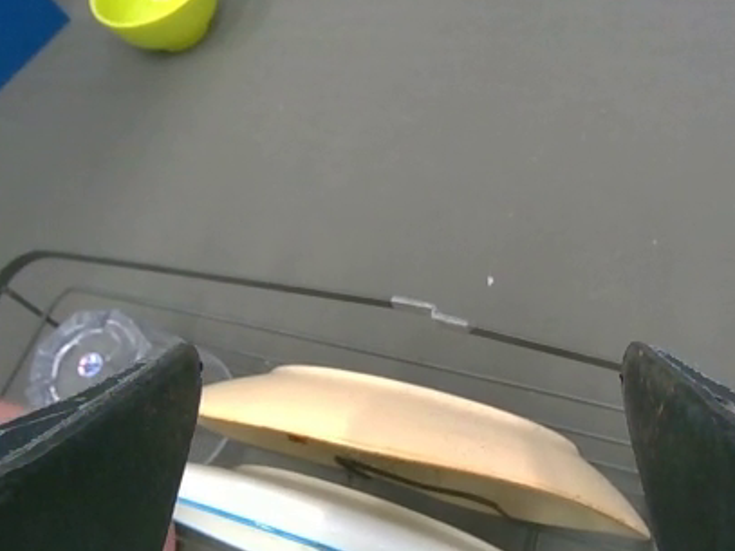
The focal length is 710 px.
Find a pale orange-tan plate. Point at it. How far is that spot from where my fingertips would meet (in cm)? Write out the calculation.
Where the fingertips would meet: at (410, 360), depth ~ 14.9 cm
Pale orange-tan plate: at (466, 452), depth ~ 21.4 cm
Forward = object depth - fingertip depth = 21.4 - 14.9 = 6.5 cm
Right of the fingertips ~ 1.5 cm
Down from the fingertips ~ 3.7 cm
Distance = sqrt(forward**2 + right**2 + down**2) = sqrt(6.5**2 + 1.5**2 + 3.7**2) = 7.6 cm
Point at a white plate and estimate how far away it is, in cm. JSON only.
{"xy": [349, 539], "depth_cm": 20.1}
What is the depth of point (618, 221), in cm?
46.5
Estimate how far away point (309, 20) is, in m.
0.62
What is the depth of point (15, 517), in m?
0.08
